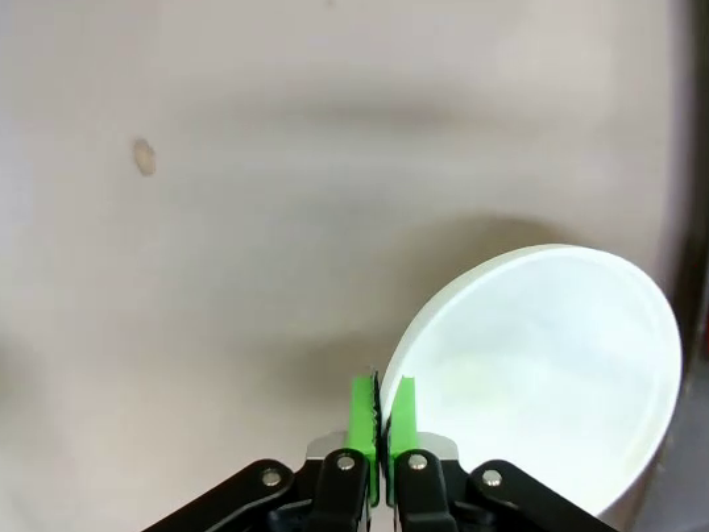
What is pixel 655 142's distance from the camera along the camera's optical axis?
0.169 meters

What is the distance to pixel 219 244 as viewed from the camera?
192mm

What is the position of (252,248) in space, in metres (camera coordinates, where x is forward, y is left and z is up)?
(0.191, 0.041, 0.007)

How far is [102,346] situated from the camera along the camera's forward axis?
0.677ft

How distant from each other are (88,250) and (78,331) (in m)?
0.041

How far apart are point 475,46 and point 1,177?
0.230 metres

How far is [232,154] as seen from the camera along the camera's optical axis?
0.184m

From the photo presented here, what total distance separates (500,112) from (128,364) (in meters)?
0.197

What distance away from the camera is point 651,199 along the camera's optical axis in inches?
6.85

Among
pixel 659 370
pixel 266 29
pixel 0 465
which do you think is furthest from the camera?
pixel 0 465

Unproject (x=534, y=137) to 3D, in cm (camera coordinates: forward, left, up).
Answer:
(17.4, -7.0, 5.1)

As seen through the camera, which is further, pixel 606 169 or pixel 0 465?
pixel 0 465

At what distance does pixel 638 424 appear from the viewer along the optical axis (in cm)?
14.6

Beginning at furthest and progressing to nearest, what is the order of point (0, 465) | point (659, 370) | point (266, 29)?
point (0, 465) > point (266, 29) > point (659, 370)

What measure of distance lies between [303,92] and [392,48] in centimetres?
3.8

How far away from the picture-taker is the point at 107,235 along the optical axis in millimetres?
195

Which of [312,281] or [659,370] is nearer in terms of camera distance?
[659,370]

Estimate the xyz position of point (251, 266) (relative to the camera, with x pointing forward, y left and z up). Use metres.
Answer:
(0.193, 0.042, 0.000)

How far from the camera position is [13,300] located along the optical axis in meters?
0.206

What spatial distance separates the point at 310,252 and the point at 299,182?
0.092 feet

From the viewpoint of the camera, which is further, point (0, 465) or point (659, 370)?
point (0, 465)

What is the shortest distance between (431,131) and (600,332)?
0.096 metres

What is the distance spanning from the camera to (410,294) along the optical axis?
191mm
